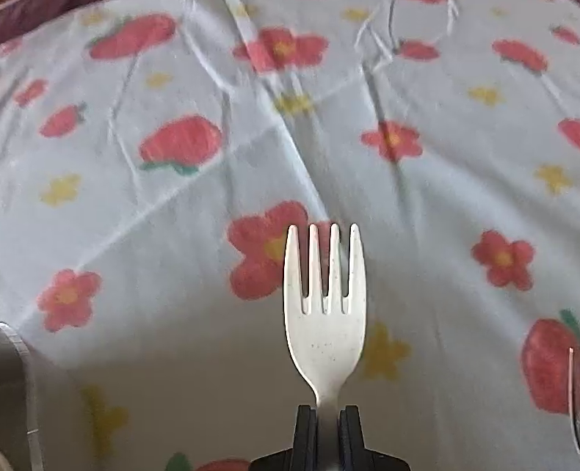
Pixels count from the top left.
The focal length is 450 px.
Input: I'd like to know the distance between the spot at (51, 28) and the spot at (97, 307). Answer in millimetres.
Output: Approximately 351 millimetres.
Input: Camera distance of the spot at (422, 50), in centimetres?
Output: Approximately 31.7 centimetres.
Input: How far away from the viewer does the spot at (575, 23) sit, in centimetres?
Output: Approximately 37.9 centimetres.
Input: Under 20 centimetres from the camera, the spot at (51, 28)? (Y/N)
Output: N.
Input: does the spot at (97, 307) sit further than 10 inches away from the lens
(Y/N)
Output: N.
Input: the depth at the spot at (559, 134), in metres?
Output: Approximately 0.264 metres.
